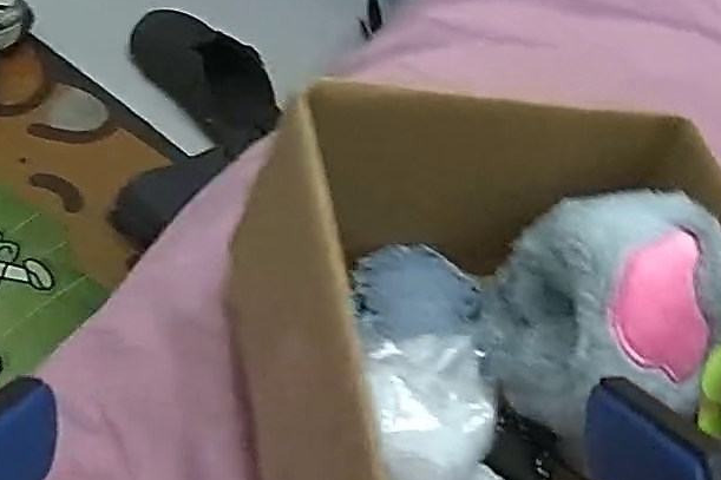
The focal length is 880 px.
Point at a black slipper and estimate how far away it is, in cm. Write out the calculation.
Pixel: (200, 66)
Edges: (178, 103), (238, 41)
Size in pixels = √((238 − 178)² + (103 − 41)²) = 86 px
Actual size ≈ 11.1 cm
Depth = focal length × actual size ÷ size in pixels = 880 × 11.1 ÷ 86 = 113.6 cm
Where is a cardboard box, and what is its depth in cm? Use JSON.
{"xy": [369, 166], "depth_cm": 30.9}
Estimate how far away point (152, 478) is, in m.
0.273
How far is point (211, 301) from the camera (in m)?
0.330
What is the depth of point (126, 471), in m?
0.274
